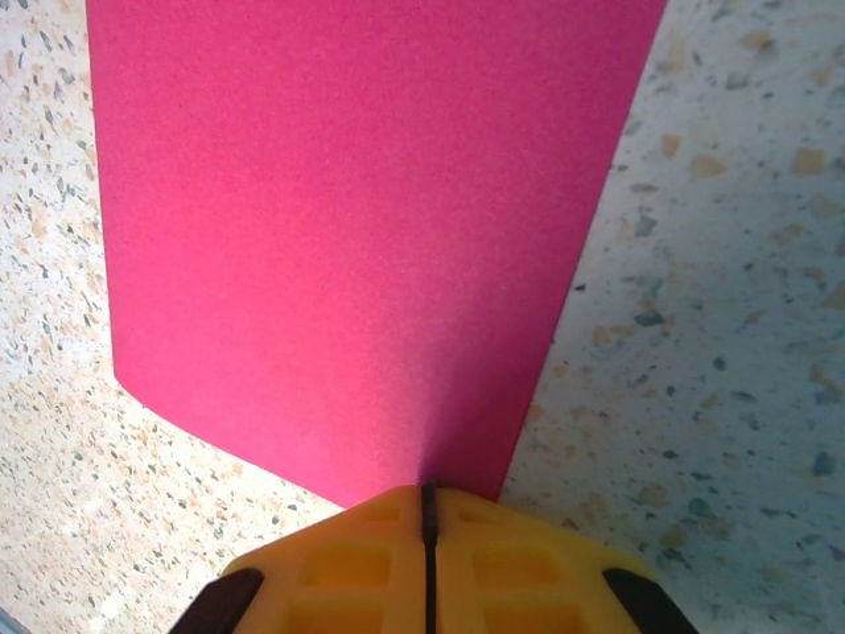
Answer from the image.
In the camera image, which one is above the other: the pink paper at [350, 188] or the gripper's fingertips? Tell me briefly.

In the camera image, the pink paper at [350, 188] is above the gripper's fingertips.

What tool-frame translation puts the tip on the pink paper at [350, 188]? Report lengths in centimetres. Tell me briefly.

It's 1.3 centimeters to the left, 5.6 centimeters up and 1.1 centimeters forward.

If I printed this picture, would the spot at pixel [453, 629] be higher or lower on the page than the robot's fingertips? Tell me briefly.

The spot at pixel [453, 629] is lower in the picture.

